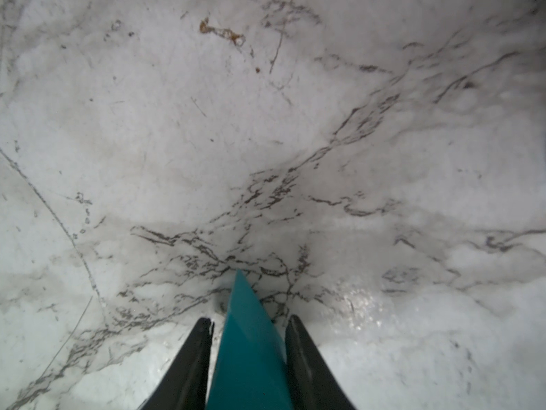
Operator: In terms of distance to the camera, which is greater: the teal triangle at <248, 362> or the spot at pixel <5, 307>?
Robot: The spot at pixel <5, 307>, by depth.
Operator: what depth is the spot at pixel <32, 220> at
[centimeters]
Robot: It's roughly 9.9 centimeters from the lens.
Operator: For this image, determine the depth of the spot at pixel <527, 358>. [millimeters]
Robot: 103 millimeters.
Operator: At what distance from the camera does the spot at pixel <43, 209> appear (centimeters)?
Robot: About 9.8 centimeters.
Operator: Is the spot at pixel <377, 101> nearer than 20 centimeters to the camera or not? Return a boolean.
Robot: true
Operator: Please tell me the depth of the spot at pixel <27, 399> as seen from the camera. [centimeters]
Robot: The spot at pixel <27, 399> sits about 11.1 centimeters away.
